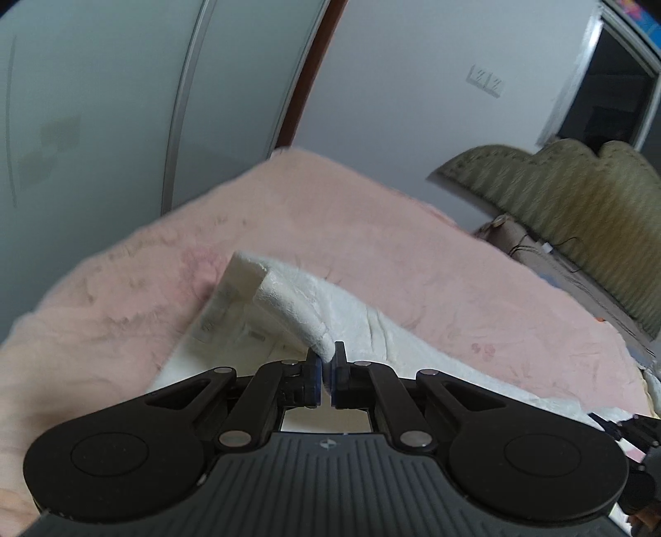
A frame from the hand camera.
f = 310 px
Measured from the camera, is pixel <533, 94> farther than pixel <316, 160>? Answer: Yes.
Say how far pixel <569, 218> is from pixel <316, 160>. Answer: A straight line from pixel <569, 218> to pixel <316, 160> would be 1.354 m long.
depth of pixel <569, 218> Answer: In camera coordinates, pixel <569, 218> has a depth of 1.182 m.
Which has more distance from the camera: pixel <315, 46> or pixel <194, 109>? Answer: When pixel <194, 109> and pixel <315, 46> are compared by camera distance, the farther is pixel <315, 46>.
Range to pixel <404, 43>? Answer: Pixel <404, 43> is at a depth of 1.096 m.
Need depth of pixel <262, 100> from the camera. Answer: Along the camera's viewing axis, pixel <262, 100> is 1.054 m out.
